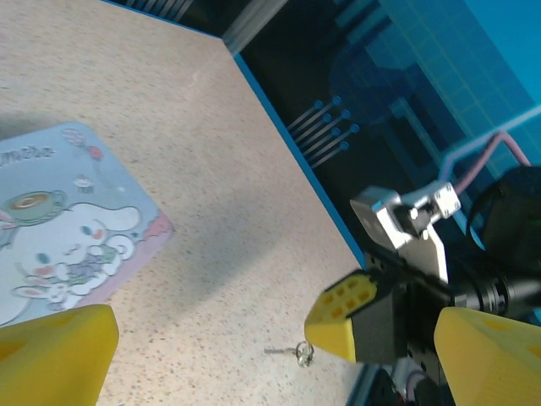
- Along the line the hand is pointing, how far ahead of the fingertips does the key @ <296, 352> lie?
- 232 mm
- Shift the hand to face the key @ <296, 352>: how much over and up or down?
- 29 mm right; 303 mm down
